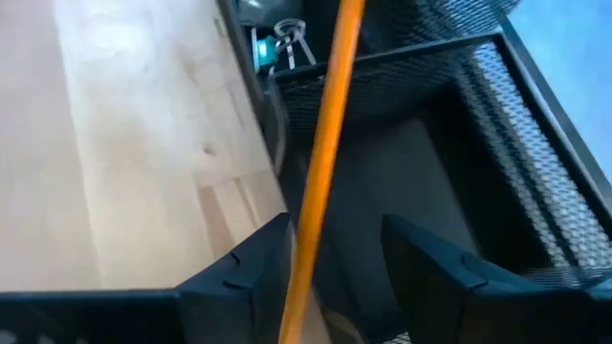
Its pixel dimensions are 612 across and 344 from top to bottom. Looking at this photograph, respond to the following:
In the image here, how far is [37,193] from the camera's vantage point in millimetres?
127

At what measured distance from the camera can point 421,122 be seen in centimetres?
17.0

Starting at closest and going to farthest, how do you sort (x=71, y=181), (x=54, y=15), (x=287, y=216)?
1. (x=287, y=216)
2. (x=71, y=181)
3. (x=54, y=15)

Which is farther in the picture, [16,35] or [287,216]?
[16,35]

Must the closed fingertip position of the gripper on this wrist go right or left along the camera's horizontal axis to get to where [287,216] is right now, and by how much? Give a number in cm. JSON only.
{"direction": "left", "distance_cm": 1.9}

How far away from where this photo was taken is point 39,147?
0.133 metres

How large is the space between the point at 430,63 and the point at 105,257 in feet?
0.523

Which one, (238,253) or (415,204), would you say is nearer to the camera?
(238,253)

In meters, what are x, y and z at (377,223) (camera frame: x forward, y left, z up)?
(0.149, -0.031, -0.024)

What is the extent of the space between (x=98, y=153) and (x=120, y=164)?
1.1 cm

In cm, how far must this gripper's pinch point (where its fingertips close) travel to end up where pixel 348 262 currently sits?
3.9

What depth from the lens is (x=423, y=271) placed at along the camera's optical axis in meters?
0.075

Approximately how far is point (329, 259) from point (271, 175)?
4.7 cm

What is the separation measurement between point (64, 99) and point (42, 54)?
0.088 feet

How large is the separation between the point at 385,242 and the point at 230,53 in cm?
12.7

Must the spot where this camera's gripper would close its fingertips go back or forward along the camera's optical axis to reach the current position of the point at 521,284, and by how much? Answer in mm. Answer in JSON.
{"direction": "back", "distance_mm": 49}

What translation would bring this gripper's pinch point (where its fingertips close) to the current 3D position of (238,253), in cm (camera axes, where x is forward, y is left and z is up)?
(-3.6, 2.8, -0.1)

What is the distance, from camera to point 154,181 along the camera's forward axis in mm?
137

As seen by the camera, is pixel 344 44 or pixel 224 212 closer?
pixel 344 44

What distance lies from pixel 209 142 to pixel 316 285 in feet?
0.268

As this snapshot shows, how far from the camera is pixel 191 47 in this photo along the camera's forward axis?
0.162 meters

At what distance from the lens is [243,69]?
16.0 cm

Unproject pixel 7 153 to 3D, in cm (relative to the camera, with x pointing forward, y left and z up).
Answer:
(13.0, 12.9, 0.8)

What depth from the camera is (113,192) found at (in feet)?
0.434

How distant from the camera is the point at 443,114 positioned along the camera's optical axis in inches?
6.72

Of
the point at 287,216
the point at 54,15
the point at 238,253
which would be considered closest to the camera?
the point at 238,253

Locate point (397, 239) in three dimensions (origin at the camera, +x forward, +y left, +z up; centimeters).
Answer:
(9.0, -2.5, -1.9)
